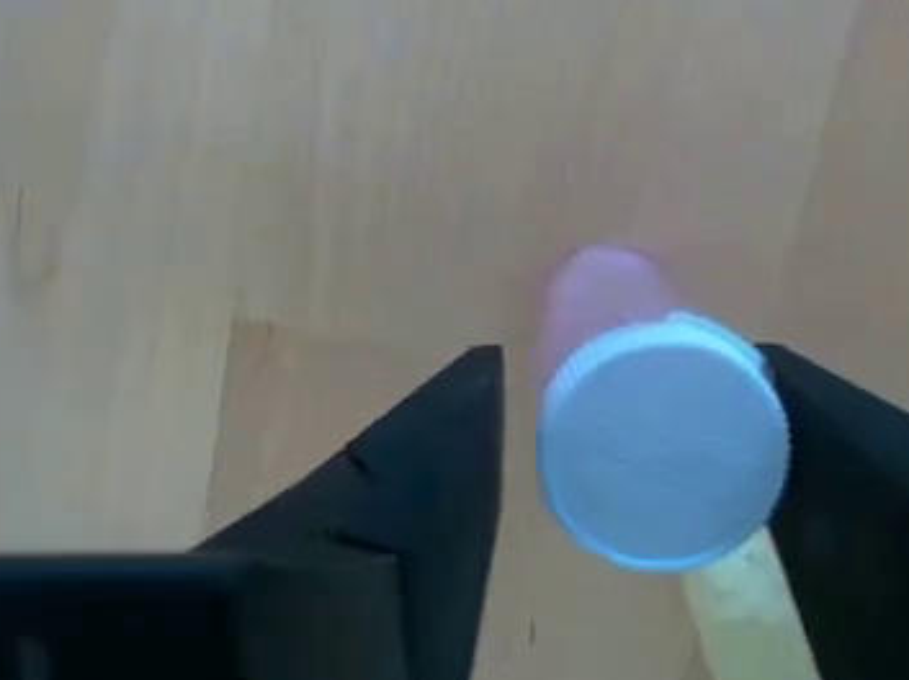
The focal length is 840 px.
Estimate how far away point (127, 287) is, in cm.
14.3
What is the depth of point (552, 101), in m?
0.142
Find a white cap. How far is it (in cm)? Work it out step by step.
Location: (665, 423)
Edge pixels: (631, 324), (695, 568)
Apparent size = sqrt((695 - 631)^2 + (568 - 324)^2) = 252 px
Physical size: about 2.7 cm
Depth = focal length * physical size / apparent size = 840 * 2.7 / 252 = 9.0 cm
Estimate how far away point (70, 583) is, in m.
0.034
